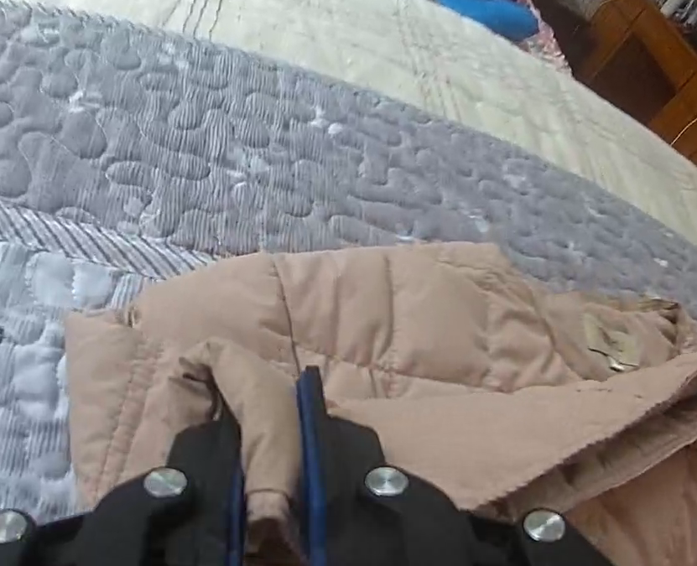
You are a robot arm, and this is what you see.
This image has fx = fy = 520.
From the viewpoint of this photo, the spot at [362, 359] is 17 centimetres away.
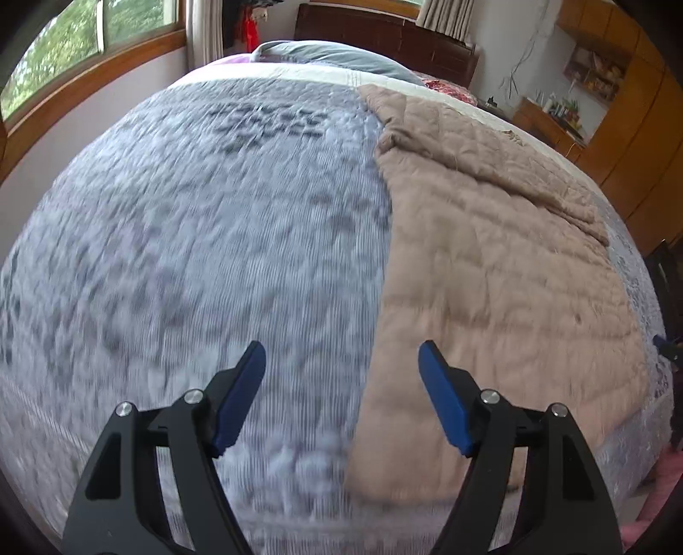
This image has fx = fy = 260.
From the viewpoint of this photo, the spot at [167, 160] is 23 centimetres away.
